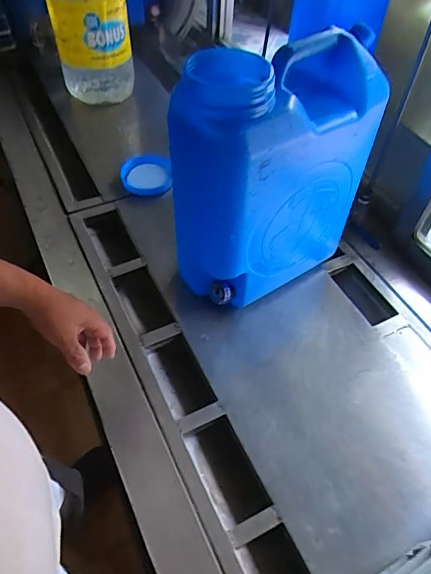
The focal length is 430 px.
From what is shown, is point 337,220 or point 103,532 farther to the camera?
point 103,532

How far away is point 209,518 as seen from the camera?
628mm

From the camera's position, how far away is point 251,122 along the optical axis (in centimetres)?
55.3

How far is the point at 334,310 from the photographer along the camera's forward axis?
887 mm

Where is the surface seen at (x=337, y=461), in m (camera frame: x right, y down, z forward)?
(0.192, 0.275, 0.685)

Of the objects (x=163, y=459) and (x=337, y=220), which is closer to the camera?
(x=163, y=459)

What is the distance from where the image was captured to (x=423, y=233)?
0.952 meters

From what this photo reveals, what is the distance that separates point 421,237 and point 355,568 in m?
0.667

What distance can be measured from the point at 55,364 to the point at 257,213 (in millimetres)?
1053

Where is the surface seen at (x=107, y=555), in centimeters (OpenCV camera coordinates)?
(-28.7, 71.4, 115.5)

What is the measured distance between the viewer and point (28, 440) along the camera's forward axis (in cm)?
37.7

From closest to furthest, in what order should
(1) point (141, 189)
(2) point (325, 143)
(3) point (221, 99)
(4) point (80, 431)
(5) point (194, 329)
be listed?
(3) point (221, 99)
(2) point (325, 143)
(5) point (194, 329)
(1) point (141, 189)
(4) point (80, 431)

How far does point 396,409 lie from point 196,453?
347 mm

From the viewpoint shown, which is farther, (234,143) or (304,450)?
(304,450)

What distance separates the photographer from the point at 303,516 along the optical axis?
637mm

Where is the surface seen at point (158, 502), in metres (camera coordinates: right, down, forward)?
(-0.083, 0.315, 0.635)

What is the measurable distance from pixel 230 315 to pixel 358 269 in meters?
0.324

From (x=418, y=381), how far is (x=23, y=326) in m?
1.195

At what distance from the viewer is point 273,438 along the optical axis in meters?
0.708

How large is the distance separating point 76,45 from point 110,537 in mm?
1356

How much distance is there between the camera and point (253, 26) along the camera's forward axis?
6.293ft

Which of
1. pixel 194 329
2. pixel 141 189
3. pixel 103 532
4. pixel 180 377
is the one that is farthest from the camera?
pixel 103 532

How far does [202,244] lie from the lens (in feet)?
2.421
